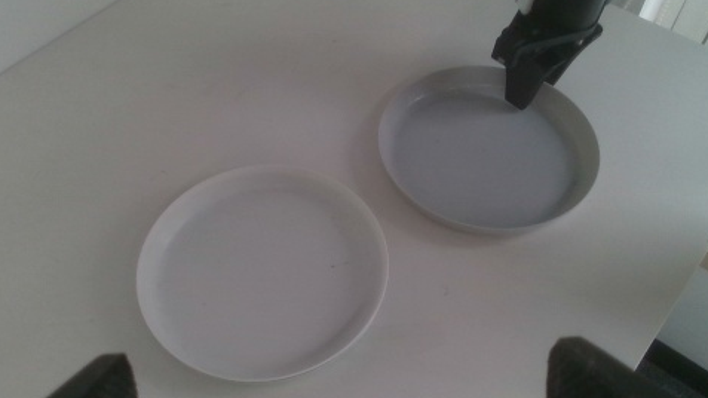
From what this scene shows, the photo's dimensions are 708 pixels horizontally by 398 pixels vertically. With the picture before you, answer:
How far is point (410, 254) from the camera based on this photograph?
1.753 feet

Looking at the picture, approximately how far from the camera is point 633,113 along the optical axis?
2.089 ft

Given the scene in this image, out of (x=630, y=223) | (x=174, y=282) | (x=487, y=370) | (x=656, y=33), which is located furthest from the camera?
(x=656, y=33)

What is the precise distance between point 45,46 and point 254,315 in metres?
0.40

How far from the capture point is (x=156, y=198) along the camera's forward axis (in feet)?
1.87

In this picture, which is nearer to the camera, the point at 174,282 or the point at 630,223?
the point at 174,282

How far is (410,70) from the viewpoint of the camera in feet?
2.23

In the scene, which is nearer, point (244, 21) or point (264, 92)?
point (264, 92)

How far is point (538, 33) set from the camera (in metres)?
0.54

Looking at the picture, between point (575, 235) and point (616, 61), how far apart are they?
0.23 meters

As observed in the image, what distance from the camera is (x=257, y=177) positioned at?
57.5 cm

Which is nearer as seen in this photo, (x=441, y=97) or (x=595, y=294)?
(x=595, y=294)

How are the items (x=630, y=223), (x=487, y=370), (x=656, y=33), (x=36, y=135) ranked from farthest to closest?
1. (x=656, y=33)
2. (x=36, y=135)
3. (x=630, y=223)
4. (x=487, y=370)

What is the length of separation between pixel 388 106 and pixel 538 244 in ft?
0.61

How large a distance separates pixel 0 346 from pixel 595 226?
1.528 ft

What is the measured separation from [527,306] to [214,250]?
24.6 cm

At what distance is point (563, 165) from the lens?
0.59 meters

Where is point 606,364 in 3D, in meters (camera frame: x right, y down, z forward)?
(0.038, 0.025, 0.102)

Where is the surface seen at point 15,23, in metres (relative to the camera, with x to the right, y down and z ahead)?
(-0.316, -0.164, 0.628)

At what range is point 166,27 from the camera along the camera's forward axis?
0.72m

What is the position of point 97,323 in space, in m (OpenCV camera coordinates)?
(-0.190, 0.092, 0.491)

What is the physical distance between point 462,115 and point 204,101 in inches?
9.69

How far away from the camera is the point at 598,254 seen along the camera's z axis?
0.54 m
